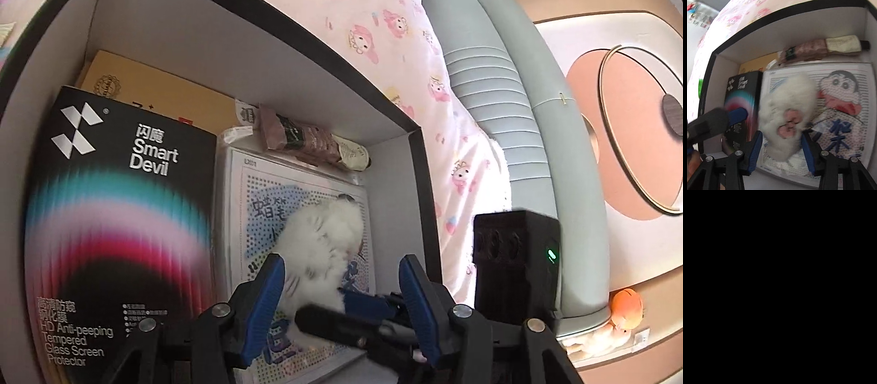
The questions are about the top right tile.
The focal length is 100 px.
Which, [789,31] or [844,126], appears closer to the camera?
[844,126]

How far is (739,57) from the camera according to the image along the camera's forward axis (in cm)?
21.1

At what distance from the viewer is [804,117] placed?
102mm

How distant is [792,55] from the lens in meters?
0.136

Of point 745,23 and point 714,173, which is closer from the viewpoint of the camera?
point 714,173

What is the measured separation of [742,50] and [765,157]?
196 mm

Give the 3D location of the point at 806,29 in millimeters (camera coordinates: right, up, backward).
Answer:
(34, 92, -121)

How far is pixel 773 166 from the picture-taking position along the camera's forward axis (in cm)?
11.5

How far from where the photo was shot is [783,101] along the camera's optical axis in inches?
4.26

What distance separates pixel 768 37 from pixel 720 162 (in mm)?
172

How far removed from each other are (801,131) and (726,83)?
0.651 feet

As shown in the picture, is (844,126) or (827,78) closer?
(844,126)

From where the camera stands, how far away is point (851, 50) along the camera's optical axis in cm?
9.8

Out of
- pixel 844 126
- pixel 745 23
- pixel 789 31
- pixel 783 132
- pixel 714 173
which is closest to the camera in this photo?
pixel 714 173

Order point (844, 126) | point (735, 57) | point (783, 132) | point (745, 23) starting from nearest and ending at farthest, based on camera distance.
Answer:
point (844, 126), point (783, 132), point (735, 57), point (745, 23)

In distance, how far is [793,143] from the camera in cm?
10.2

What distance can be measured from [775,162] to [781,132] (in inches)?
1.94

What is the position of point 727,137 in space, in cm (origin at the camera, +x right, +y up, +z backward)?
(-10.8, -8.1, -17.4)

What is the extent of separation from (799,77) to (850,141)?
3.47 inches

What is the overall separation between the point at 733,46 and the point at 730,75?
7.8 centimetres

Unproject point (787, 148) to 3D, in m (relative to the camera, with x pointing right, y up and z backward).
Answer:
(0.006, -0.059, -0.103)

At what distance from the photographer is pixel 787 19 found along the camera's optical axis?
10.9 cm

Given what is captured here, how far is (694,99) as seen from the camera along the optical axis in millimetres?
423
